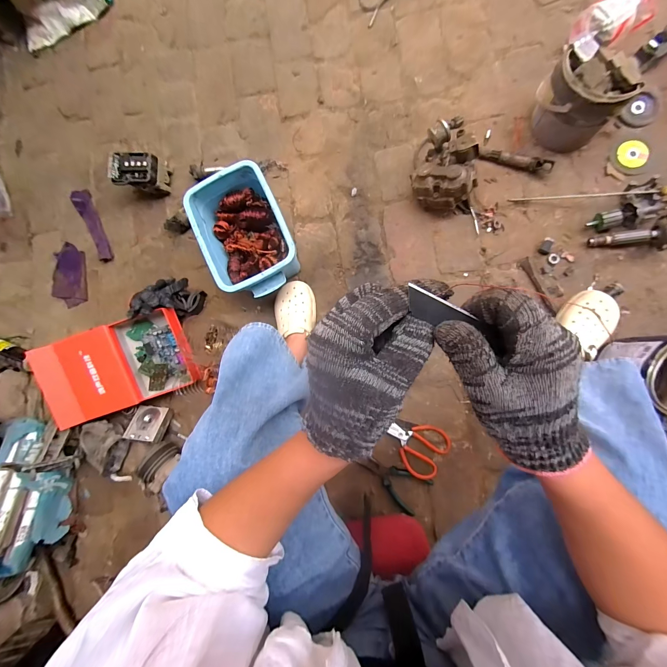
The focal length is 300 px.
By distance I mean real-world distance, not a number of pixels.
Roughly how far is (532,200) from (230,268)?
745 millimetres

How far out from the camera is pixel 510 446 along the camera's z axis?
0.207 metres

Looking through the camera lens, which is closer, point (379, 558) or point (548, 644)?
point (548, 644)

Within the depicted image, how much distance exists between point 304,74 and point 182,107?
14.19 inches

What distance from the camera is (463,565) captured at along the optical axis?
40.9 centimetres

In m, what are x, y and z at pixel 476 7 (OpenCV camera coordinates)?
(0.363, -0.827, 0.761)

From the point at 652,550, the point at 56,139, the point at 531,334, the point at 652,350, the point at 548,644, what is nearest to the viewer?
the point at 531,334

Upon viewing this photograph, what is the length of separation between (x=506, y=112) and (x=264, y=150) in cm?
62.8

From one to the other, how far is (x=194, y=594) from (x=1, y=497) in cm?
88.6

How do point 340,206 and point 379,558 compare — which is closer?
point 379,558

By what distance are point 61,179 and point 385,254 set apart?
98.4 cm

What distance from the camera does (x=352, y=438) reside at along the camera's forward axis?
0.201m

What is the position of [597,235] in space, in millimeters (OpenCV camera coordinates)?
(606, -226, 691)

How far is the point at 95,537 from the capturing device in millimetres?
856

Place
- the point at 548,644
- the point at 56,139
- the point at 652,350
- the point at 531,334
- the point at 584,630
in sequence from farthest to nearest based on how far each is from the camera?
the point at 56,139 → the point at 652,350 → the point at 584,630 → the point at 548,644 → the point at 531,334

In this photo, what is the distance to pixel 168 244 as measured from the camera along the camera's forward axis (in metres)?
0.853

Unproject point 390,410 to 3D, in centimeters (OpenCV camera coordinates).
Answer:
(3.7, 5.0, 19.9)

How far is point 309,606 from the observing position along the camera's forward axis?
37.3cm

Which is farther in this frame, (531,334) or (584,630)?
(584,630)

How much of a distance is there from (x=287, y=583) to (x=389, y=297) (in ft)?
1.178

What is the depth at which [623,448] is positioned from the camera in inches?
12.81

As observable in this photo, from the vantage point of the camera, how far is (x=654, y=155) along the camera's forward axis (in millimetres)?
679

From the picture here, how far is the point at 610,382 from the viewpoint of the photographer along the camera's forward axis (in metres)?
0.460
